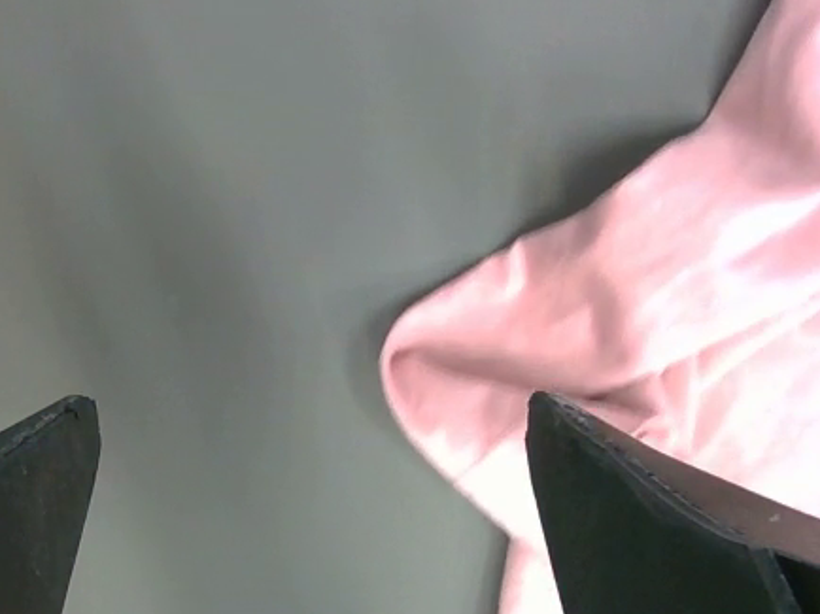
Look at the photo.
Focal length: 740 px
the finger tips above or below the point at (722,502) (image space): above
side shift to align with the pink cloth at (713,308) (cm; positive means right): 12
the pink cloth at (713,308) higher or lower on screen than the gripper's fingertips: higher
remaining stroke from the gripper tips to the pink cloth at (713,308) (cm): 6
